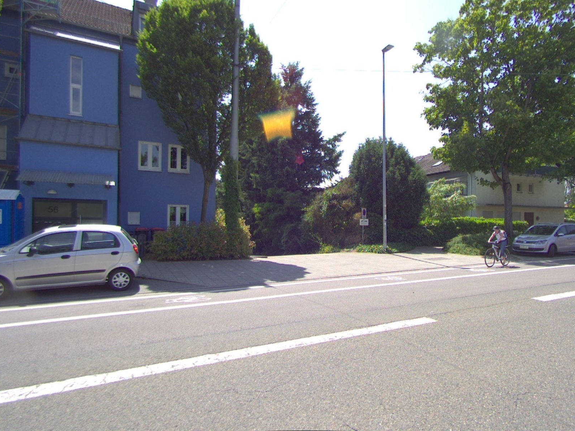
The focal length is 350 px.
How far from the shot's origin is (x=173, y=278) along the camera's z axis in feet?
32.5

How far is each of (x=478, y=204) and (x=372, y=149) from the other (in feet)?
54.7

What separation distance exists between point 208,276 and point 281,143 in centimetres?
2096

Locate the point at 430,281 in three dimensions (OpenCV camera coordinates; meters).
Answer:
(3.57, 1.58, 8.60)

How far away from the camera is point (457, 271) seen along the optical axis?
1070 centimetres

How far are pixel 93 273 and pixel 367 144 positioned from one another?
17101 mm

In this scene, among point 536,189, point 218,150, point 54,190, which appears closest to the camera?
point 54,190

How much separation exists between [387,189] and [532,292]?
1324 centimetres

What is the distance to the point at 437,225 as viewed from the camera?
22.8m

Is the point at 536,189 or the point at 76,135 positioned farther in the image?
the point at 536,189

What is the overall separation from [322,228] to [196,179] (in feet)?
36.4

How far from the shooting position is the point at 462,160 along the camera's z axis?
2129cm

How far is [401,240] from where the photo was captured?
66.4 ft

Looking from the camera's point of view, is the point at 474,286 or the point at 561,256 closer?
the point at 474,286

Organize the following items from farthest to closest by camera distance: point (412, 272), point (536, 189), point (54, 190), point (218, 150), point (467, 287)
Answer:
point (536, 189), point (218, 150), point (54, 190), point (412, 272), point (467, 287)

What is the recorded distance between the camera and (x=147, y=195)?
645 inches

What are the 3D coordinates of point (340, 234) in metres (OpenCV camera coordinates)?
(3.46, 1.19, 22.72)

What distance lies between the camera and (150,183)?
647 inches

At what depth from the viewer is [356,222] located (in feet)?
67.6

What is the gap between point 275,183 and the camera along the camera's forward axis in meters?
32.8

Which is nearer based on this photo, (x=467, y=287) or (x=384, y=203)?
(x=467, y=287)

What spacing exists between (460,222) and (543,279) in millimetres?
16364

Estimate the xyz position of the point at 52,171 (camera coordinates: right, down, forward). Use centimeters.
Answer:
(-800, -146, 1263)
